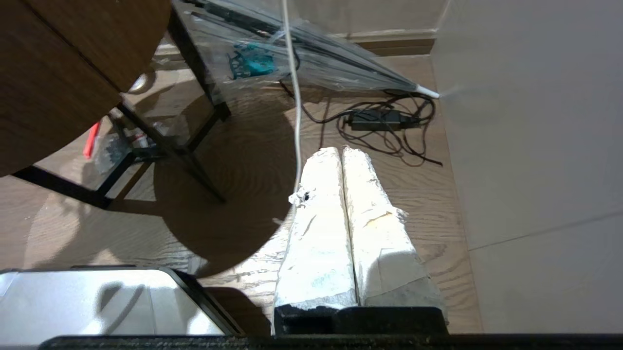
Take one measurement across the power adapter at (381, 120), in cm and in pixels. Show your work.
True size ≈ 17.6 cm
Endpoints: (346, 120), (419, 120)
Apparent size = 419 - 346 = 73 px
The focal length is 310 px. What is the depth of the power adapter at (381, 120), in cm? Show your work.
Distance = focal length · true size / apparent size = 310 · 17.6 / 73 = 74.7 cm
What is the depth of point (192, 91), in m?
0.889
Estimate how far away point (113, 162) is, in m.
0.828
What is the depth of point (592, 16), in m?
0.329
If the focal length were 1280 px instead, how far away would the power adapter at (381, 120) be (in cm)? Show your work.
Distance = focal length · true size / apparent size = 1280 · 17.6 / 73 = 308.6 cm
